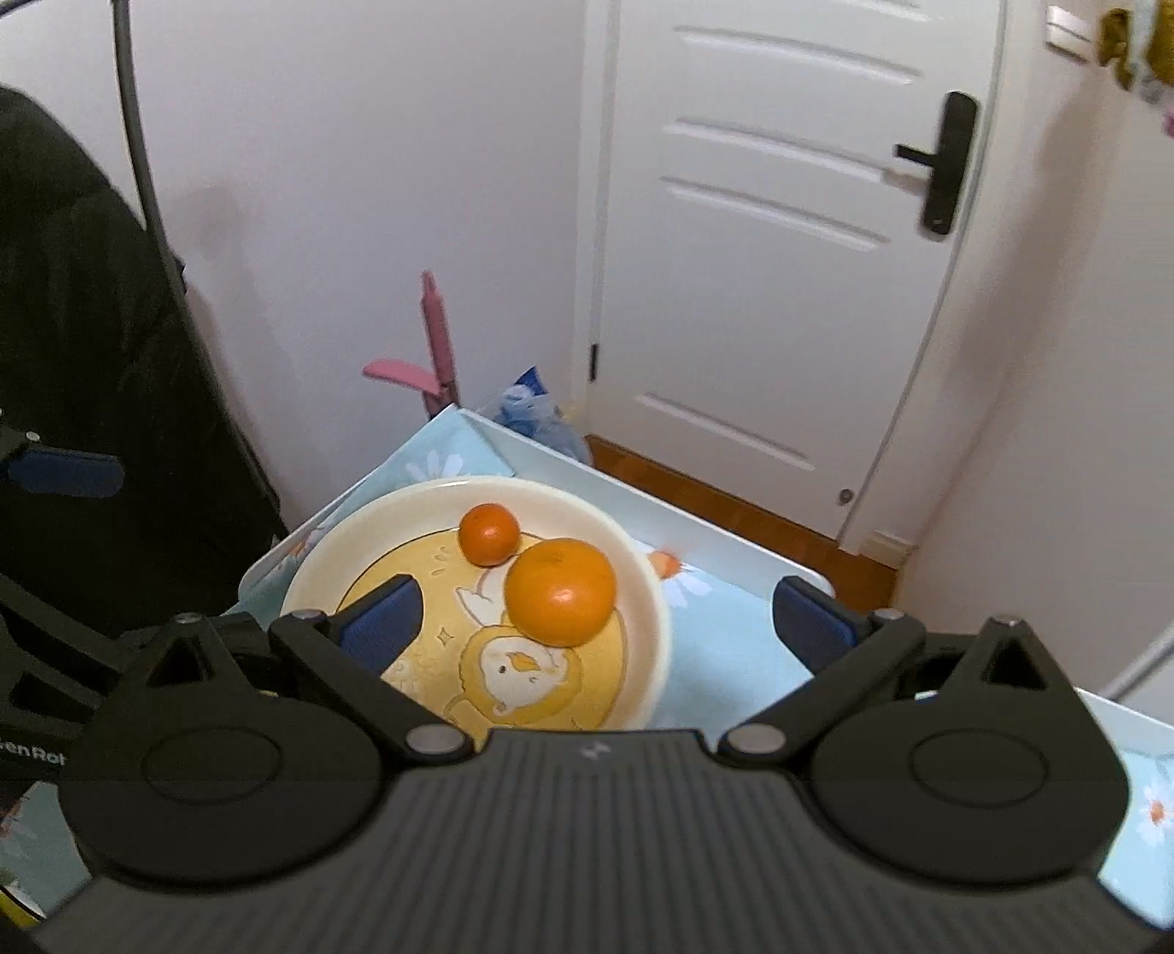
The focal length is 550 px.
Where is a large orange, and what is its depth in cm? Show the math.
Location: (560, 588)
Opposite edges: (504, 592), (615, 592)
Apparent span = 615 - 504 = 111 px
Actual span ≈ 5.7 cm
Depth = focal length × actual span / apparent span = 550 × 5.7 / 111 = 28.2 cm
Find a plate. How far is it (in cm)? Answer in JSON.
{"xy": [470, 667], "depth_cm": 26.9}
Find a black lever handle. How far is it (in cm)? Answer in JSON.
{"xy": [960, 111], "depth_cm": 65.4}
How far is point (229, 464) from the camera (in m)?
0.526
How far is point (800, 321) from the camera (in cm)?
109.1
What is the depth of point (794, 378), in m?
1.173
